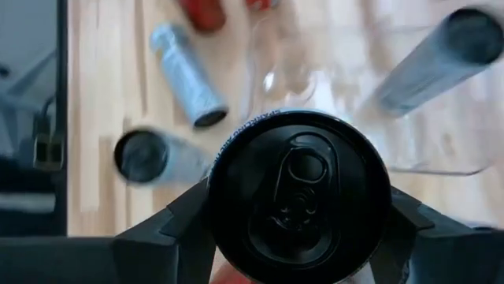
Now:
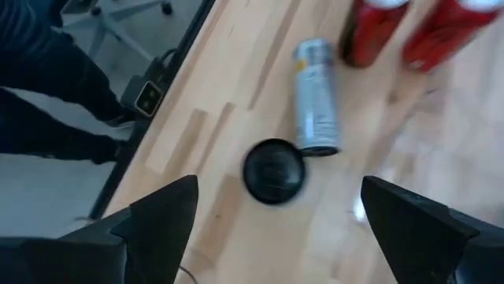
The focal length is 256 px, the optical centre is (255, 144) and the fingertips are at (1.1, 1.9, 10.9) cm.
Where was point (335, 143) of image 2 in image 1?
[214, 108]
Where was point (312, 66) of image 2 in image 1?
[168, 50]
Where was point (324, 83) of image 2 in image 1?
[183, 60]
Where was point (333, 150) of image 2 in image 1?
[219, 113]
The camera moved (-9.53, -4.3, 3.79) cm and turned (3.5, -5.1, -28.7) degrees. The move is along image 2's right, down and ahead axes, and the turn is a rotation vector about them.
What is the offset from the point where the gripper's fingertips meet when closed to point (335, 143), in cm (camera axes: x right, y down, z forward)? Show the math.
Same point in image 1: (214, 108)
Lens distortion: small
Corrected for the turn = (214, 108) rotated by (-3.5, 5.1, 28.7) degrees = (255, 114)
Parallax in x = 255 - 335 = -80 px
Pixels from centre = 255 - 255 = 0 px
Depth = (focal length · move right - pixels from centre · move ahead) / parallax = (256 · (-9.53) - 0 · 3.79) / (-80) = (-2439.68 - 0) / (-80) = -2439.68 / (-80) = 30.5 cm
Right of the camera = (x - centre x) · depth / focal length = (335 - 255) · 30.5 / 256 = 9.5 cm
Down from the camera = (y - centre y) · depth / focal length = (143 - 144) · 30.5 / 256 = -0.1 cm
Offset = (right, down, depth) - fingertips = (9.5, -0.1, 30.5) - (1.1, 1.9, 10.9) = (8.4, -2.0, 19.6) cm
Is that point where the fingertips would close? no
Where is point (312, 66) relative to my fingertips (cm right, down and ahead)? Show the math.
Same point in image 1: (168, 50)
Lens distortion: small
Corrected for the turn = (168, 50) rotated by (-3.5, 5.1, 28.7) degrees = (243, 45)
Parallax in x = 243 - 312 = -69 px
Pixels from centre = 243 - 255 = -12 px
Depth = (focal length · move right - pixels from centre · move ahead) / parallax = (256 · (-9.53) - (-12) · 3.79) / (-69) = (-2439.68 - (-45.48)) / (-69) = -2394.2 / (-69) = 34.7 cm
Right of the camera = (x - centre x) · depth / focal length = (312 - 255) · 34.7 / 256 = 7.7 cm
Down from the camera = (y - centre y) · depth / focal length = (66 - 144) · 34.7 / 256 = -10.6 cm
Offset = (right, down, depth) - fingertips = (7.7, -10.6, 34.7) - (1.1, 1.9, 10.9) = (6.6, -12.5, 23.8) cm
Is that point where the fingertips would close? no
